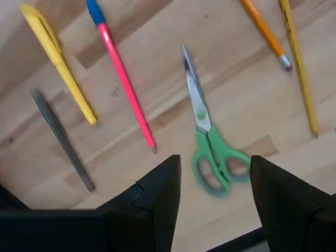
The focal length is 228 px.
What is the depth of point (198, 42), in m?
0.236
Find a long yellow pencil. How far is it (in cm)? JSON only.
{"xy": [298, 66], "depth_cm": 24.3}
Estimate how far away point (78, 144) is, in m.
0.284
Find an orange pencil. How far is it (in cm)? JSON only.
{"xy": [266, 31], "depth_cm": 22.7}
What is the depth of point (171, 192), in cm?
8.4
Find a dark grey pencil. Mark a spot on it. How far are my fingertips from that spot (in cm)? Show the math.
Where the fingertips would meet: at (219, 167), depth ≈ 11.0 cm
Dark grey pencil: at (62, 141), depth ≈ 27.8 cm
Ahead = object depth − fingertip depth = 27.8 − 11.0 = 16.8 cm
Right of the fingertips ≈ -17.7 cm
Down from the fingertips ≈ -0.3 cm
Straight-line distance = √(ahead² + right² + down²) = √(16.8² + (-17.7)² + (-0.3)²) = 24.4 cm
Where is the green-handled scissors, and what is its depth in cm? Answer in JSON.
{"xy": [207, 136], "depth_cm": 27.4}
